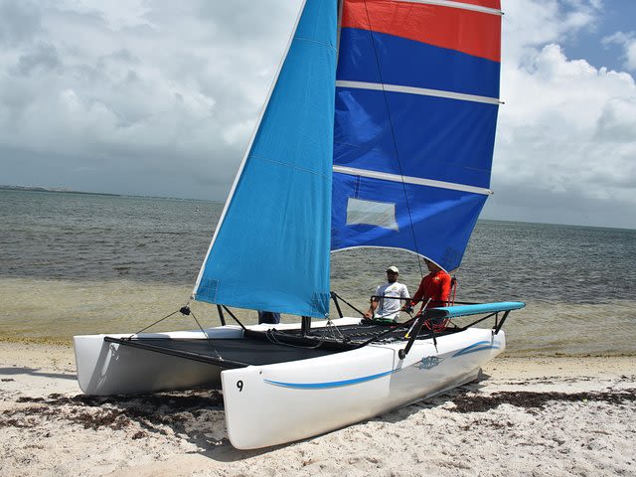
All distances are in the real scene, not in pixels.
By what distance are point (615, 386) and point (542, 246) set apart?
149 ft

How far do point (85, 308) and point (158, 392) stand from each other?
6.08 m

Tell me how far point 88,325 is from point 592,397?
7.87 m

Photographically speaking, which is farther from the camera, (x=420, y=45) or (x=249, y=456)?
(x=420, y=45)

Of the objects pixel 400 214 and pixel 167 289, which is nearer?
pixel 400 214

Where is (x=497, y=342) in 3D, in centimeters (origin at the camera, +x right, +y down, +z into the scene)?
(221, 128, 674)

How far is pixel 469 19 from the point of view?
269 inches

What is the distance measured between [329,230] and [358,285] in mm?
10906

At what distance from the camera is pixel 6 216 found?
136ft

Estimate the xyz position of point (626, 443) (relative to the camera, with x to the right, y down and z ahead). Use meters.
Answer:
(2.55, 1.70, 4.54)

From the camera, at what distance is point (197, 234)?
38.4 metres

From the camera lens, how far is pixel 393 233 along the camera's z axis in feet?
21.8

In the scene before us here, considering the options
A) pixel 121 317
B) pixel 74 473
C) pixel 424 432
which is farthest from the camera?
pixel 121 317

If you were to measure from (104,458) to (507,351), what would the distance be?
23.3 ft

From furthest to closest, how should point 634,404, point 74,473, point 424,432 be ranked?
point 634,404 → point 424,432 → point 74,473

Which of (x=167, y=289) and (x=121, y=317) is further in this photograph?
(x=167, y=289)

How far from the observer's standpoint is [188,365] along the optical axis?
17.9ft

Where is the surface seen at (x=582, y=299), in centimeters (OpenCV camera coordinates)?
(757, 175, 1566)

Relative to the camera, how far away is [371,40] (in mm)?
6364

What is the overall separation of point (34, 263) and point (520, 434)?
1555 centimetres

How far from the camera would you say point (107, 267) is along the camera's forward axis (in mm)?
16420

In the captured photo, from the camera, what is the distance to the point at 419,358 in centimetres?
526

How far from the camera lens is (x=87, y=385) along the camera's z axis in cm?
497
